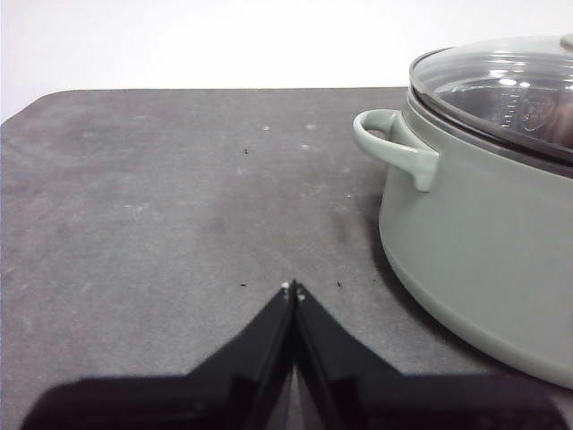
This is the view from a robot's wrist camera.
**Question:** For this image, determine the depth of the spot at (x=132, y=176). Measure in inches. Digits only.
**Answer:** 17.5

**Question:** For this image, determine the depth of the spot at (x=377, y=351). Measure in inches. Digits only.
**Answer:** 10.1

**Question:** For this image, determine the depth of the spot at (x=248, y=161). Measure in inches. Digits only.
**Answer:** 19.0

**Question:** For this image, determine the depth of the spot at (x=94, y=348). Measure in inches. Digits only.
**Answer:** 10.1

